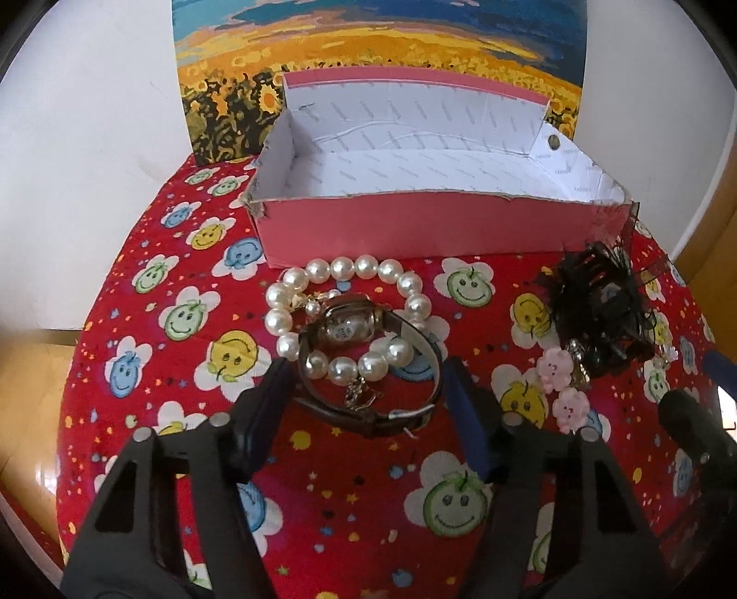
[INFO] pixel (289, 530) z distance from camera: 7.8 centimeters
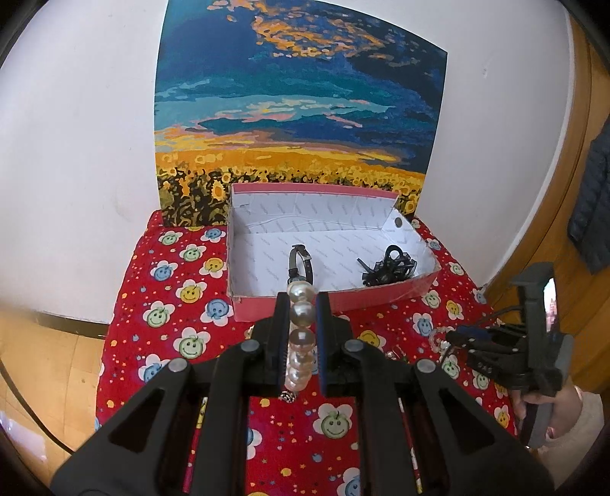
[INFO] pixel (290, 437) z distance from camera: 15.5 centimeters
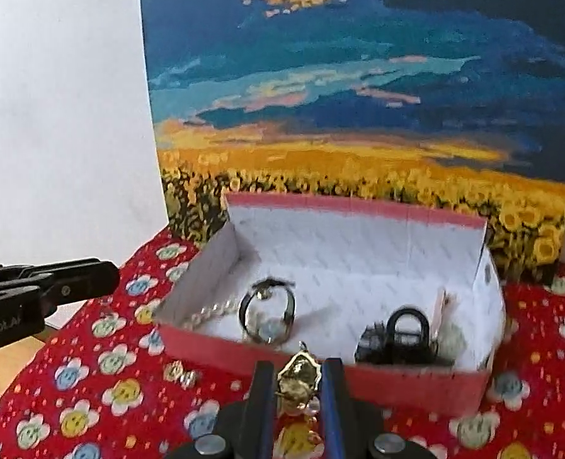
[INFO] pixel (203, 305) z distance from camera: 39.1 centimeters
